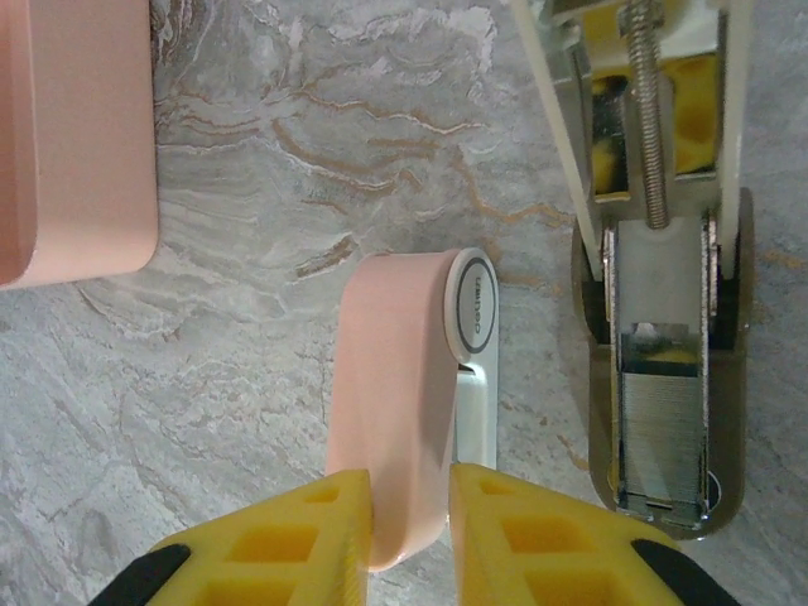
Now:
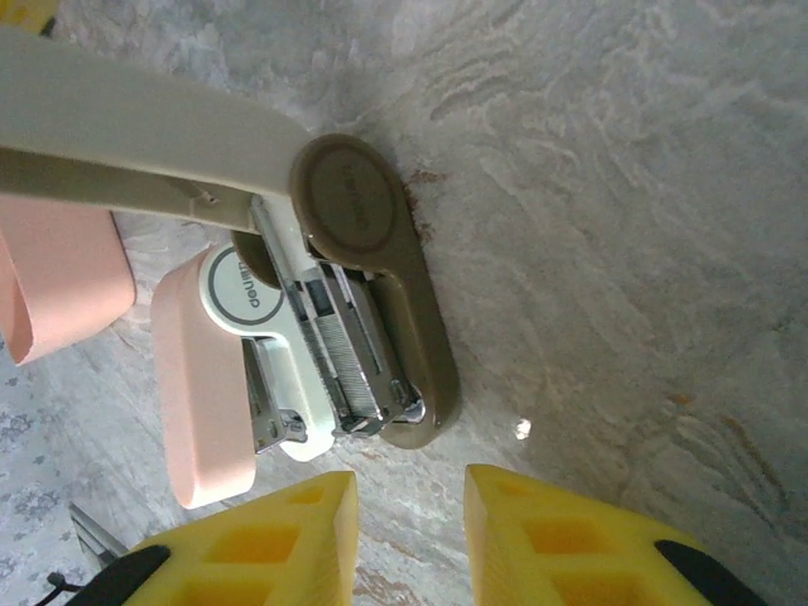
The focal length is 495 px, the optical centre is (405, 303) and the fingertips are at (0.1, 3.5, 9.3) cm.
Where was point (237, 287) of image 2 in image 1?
[471, 304]
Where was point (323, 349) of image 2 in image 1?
[613, 410]
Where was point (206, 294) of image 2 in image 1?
[453, 301]
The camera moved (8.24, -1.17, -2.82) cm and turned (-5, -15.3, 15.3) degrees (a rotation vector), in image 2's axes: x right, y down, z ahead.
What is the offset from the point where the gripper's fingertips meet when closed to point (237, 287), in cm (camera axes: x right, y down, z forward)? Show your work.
Same point in image 1: (471, 304)
Lens distortion: small
With the camera's turn undone = (471, 304) rotated by (5, 15.3, -15.3) degrees = (605, 222)
Shift in x = 605 − 237 = 368 px
Pixels from centre = 605 − 405 = 200 px
Depth = (focal length × move right − pixels from centre × move ahead) ÷ shift = (495 × 8.24 − 200 × (-2.82)) ÷ 368 = (4078.8 − (-564)) ÷ 368 = 4642.8 ÷ 368 = 12.6 cm
Right of the camera = (x − centre x) × depth ÷ focal length = (237 − 405) × 12.6 ÷ 495 = -4.3 cm
Down from the camera = (y − centre y) × depth ÷ focal length = (287 − 303) × 12.6 ÷ 495 = -0.4 cm
Offset = (right, down, depth) − fingertips = (-4.3, -0.4, 12.6) − (0.1, 3.5, 9.3) = (-4.4, -3.9, 3.3) cm
Is that point where the fingertips would close? no
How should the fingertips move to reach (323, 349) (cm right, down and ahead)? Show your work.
Same point in image 1: (613, 410)
Lens distortion: small
With the camera's turn undone = (613, 410) rotated by (5, 15.3, -15.3) degrees = (808, 293)
Shift in x = 808 − 323 = 485 px
Pixels from centre = 808 − 405 = 403 px
Depth = (focal length × move right − pixels from centre × move ahead) ÷ shift = (495 × 8.24 − 403 × (-2.82)) ÷ 485 = (4078.8 − (-1136.46)) ÷ 485 = 5215.26 ÷ 485 = 10.8 cm
Right of the camera = (x − centre x) × depth ÷ focal length = (323 − 405) × 10.8 ÷ 495 = -1.8 cm
Down from the camera = (y − centre y) × depth ÷ focal length = (349 − 303) × 10.8 ÷ 495 = 1.0 cm
Offset = (right, down, depth) − fingertips = (-1.8, 1.0, 10.8) − (0.1, 3.5, 9.3) = (-1.9, -2.5, 1.5) cm
Is that point where the fingertips would close? no
